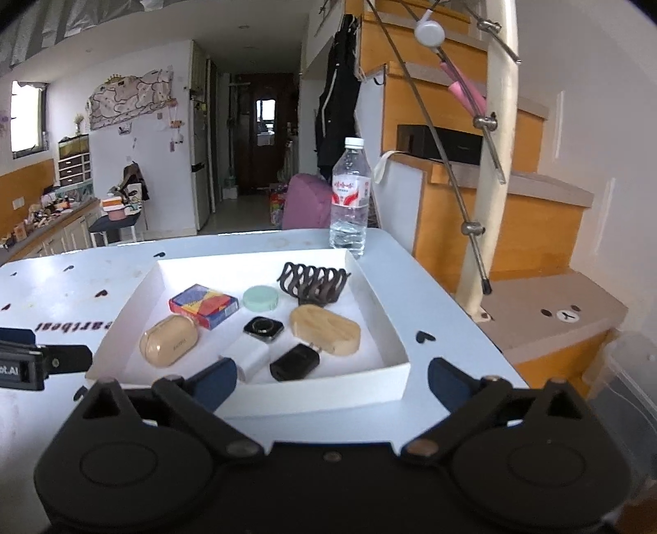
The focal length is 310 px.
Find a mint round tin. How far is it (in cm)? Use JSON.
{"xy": [261, 298], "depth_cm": 41.3}
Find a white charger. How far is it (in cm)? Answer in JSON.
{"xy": [251, 355], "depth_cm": 29.6}
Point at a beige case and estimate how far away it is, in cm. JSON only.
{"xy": [169, 340], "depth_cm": 29.3}
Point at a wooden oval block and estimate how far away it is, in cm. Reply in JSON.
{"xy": [325, 329], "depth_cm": 34.3}
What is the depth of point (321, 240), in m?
0.660
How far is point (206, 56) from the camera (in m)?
2.454
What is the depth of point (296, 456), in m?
0.053
